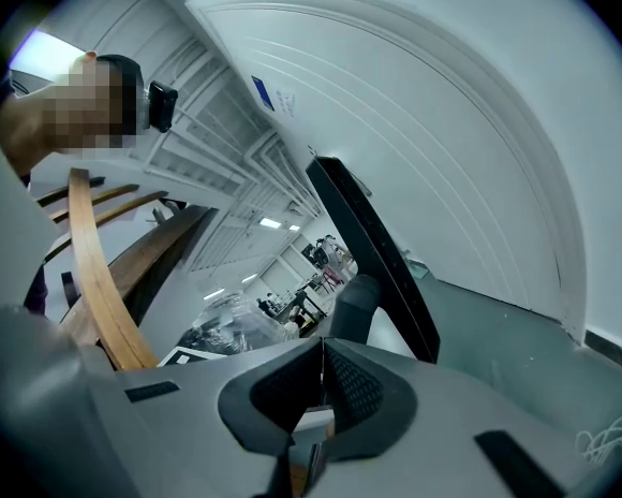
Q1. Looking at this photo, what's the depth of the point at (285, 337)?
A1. About 135 cm.

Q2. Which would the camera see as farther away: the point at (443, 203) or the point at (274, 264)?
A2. The point at (274, 264) is further away.

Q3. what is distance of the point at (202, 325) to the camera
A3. Estimated at 87 cm.

